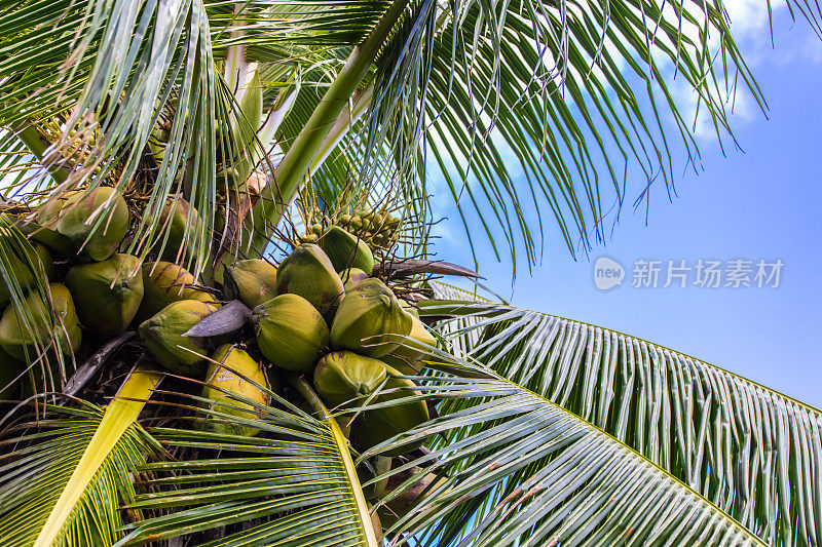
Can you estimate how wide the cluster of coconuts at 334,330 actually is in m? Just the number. 0.67
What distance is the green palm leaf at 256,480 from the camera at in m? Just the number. 2.36
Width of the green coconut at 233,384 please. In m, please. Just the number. 0.17
